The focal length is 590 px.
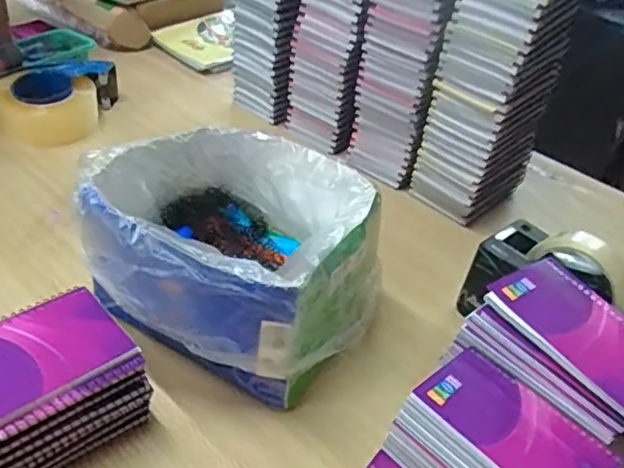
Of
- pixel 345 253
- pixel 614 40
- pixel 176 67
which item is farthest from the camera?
pixel 614 40

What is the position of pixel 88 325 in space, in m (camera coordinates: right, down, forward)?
(-0.165, 0.067, 0.431)

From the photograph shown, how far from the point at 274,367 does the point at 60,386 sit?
15.7cm

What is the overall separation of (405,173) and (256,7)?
0.307 meters

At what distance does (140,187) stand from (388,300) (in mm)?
270

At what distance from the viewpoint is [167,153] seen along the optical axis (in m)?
0.572

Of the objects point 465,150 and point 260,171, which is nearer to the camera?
point 260,171

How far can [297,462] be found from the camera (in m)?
0.468

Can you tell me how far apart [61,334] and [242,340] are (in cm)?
13.1

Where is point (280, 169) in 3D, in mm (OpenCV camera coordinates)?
(-31, -65, 596)

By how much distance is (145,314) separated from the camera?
0.471m

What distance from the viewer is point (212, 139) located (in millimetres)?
598

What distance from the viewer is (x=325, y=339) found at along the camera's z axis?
1.608ft

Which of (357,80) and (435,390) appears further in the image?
(357,80)

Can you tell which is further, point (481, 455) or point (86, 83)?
point (86, 83)

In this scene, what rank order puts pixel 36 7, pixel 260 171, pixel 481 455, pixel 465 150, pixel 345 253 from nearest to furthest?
pixel 481 455 < pixel 345 253 < pixel 260 171 < pixel 465 150 < pixel 36 7

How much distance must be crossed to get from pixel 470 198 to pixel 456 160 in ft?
0.164

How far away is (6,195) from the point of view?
0.709m

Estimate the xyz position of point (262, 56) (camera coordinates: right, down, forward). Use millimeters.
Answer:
(-71, -256, 851)

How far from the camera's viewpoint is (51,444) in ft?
1.315

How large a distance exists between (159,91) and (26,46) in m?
0.223

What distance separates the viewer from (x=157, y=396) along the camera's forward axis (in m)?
0.476

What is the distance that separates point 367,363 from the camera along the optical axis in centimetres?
55.5
